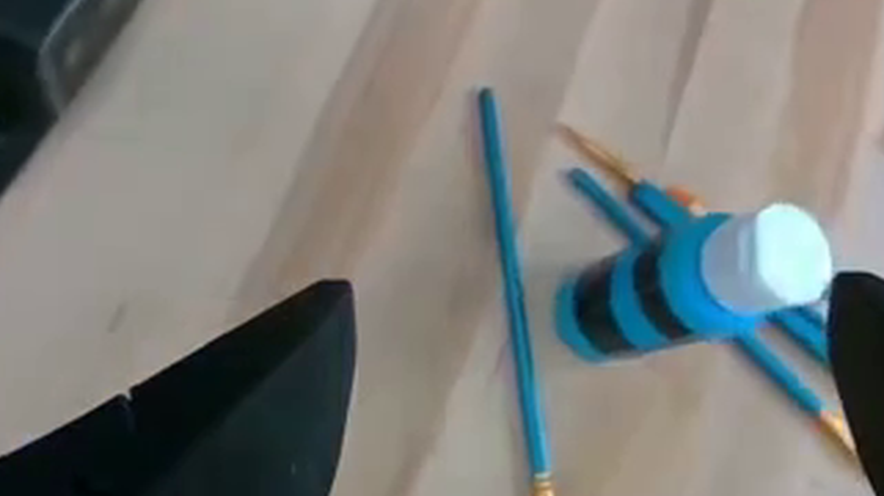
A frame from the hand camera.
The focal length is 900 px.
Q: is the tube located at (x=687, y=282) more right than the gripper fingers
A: yes
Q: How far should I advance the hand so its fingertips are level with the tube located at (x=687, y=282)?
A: roughly 5 inches
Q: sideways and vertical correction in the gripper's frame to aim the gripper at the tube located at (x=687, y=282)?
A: right: 1 inch / down: 2 inches
